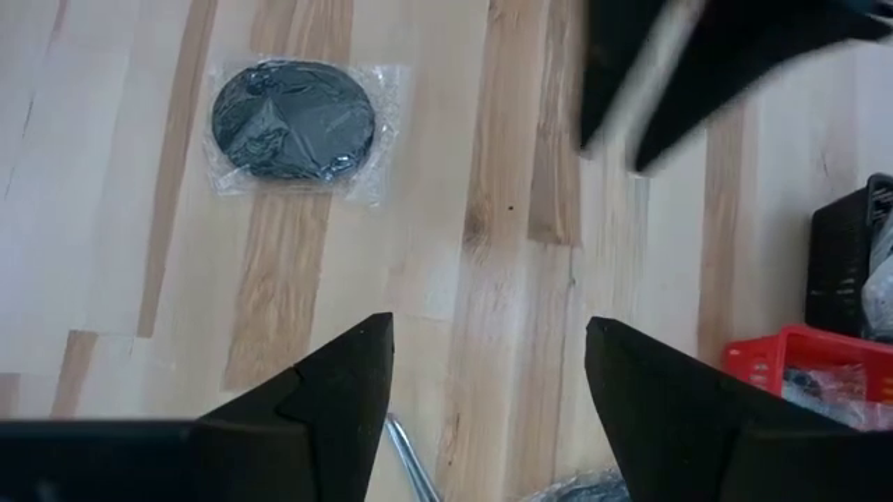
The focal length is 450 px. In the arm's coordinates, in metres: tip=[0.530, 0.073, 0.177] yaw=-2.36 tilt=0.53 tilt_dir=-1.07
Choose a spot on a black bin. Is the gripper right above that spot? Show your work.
Black bin: at (847, 222)
Going straight down, the gripper lands at: (420, 324)
Gap right in the picture ≈ 0.285 m
Gap up in the picture ≈ 0.069 m
Picture right, in the arm's axes = (cos(yaw), sin(yaw)) = (cos(-2.36), sin(-2.36)) = (-0.710, -0.704)
Picture up, in the arm's axes = (-sin(yaw), cos(yaw)) = (0.704, -0.710)
Move = gap right * picture right + gap up * picture up = 0.285 * (-0.710, -0.704) + 0.069 * (0.704, -0.710) = (-0.154, -0.250) m
Target = tip + move = (0.530, 0.073) + (-0.154, -0.250) = (0.376, -0.177) m
Length of the move = sqrt((-0.154)^2 + (-0.250)^2) = 0.294 m
Lined up (within 0.02 m)? 0.294 >= 0.02, so no
